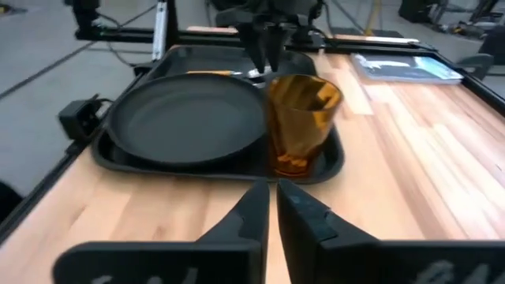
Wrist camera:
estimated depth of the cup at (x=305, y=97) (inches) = 13.2
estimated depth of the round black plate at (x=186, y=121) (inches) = 16.9
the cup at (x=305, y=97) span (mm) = 133
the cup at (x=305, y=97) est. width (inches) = 3.0
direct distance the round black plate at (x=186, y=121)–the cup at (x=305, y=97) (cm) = 20.5
